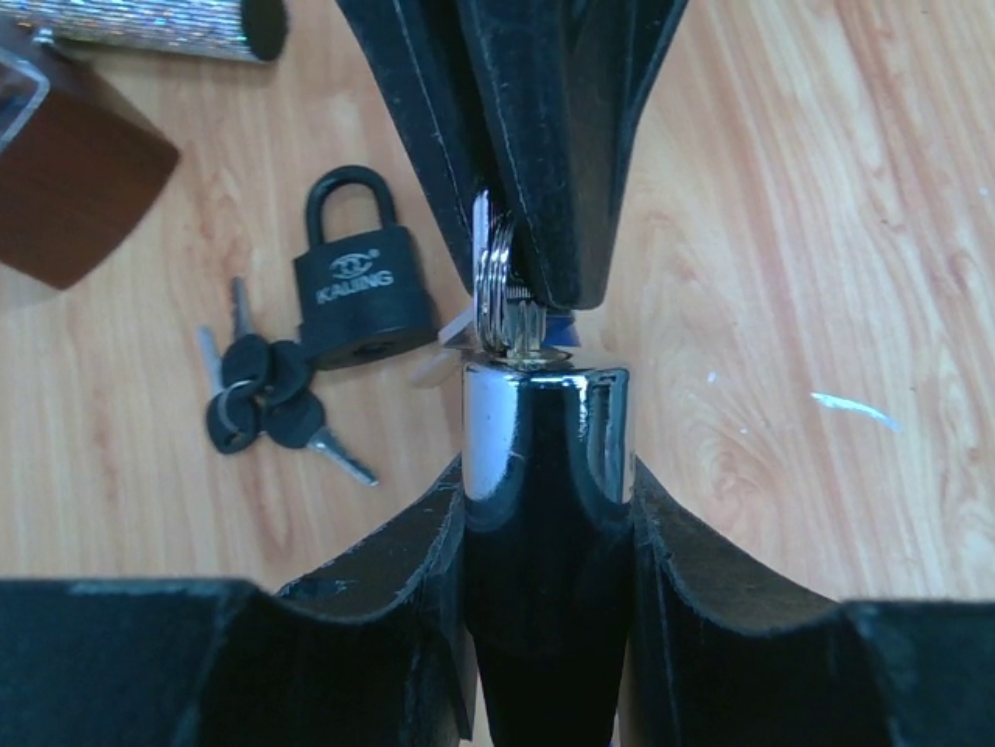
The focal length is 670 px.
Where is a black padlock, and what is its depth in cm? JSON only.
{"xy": [364, 302], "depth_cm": 27.3}
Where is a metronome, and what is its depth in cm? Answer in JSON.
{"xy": [30, 164], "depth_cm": 27.9}
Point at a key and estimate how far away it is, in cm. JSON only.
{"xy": [296, 420], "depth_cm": 29.4}
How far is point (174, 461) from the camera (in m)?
0.309
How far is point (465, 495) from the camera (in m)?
0.099
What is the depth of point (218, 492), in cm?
30.2
